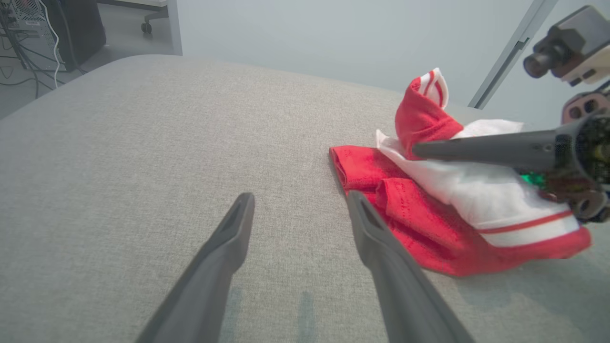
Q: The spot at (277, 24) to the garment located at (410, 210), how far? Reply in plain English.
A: The spot at (277, 24) and the garment located at (410, 210) sit about 65.1 centimetres from each other.
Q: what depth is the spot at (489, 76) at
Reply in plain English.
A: The spot at (489, 76) lies at roughly 71.6 centimetres from the camera.
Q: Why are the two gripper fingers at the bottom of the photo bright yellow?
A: They're dark grey, not yellow.
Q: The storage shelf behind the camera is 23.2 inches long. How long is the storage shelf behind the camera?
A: The storage shelf is 23.2 inches long.
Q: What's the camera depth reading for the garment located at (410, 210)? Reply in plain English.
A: The z-distance from the camera to the garment located at (410, 210) is 17.4 centimetres.
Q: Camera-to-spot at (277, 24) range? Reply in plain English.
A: The spot at (277, 24) is at a depth of 64.4 centimetres.
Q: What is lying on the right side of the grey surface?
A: It is a crumpled piece of red and white cloth.
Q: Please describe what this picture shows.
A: A gripper's two fingers point over a plain grey surface, while another robot arm reaches in from the right over a bunched-up red and white cloth.
